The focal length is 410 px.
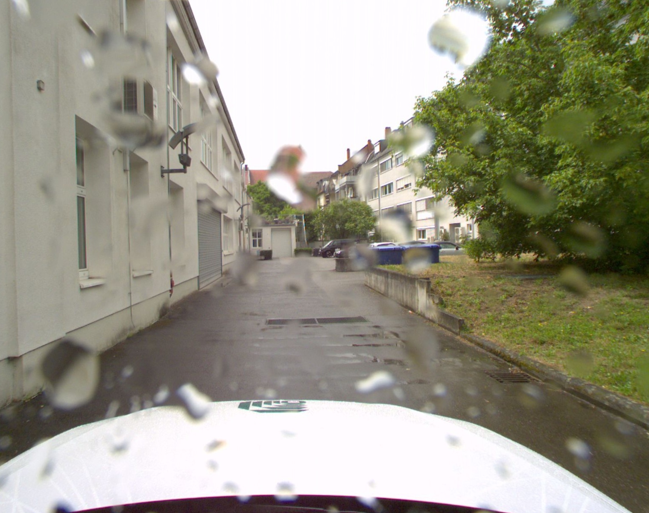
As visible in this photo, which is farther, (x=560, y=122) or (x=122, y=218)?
(x=560, y=122)

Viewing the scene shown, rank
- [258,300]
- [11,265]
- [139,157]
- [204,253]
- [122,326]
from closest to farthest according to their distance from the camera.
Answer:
1. [11,265]
2. [122,326]
3. [139,157]
4. [258,300]
5. [204,253]

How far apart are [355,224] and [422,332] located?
50.5m

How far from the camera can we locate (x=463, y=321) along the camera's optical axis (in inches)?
298

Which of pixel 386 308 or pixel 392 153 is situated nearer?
pixel 386 308

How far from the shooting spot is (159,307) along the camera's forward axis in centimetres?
880

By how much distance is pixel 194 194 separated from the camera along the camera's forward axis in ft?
45.0

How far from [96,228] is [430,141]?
8042 millimetres

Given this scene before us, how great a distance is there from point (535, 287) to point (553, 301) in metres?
0.82

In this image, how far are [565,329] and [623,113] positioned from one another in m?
3.12

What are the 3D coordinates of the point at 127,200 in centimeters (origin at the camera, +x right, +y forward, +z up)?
(-354, 692, 97)

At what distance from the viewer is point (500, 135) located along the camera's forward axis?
9.18 m

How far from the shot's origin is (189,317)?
9.44m

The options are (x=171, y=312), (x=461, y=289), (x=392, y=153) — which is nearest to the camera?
(x=461, y=289)

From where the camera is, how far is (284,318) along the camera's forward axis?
29.8ft

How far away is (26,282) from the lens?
12.4ft

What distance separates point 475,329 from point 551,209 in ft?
9.56

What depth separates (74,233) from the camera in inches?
195

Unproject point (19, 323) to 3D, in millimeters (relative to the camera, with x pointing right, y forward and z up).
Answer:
(-2999, 3692, -654)

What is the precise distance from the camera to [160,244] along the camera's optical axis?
29.6ft

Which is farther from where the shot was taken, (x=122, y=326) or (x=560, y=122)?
(x=560, y=122)

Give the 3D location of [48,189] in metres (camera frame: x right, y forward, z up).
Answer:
(-3.10, 4.22, 0.73)

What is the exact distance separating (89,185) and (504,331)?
22.7 ft
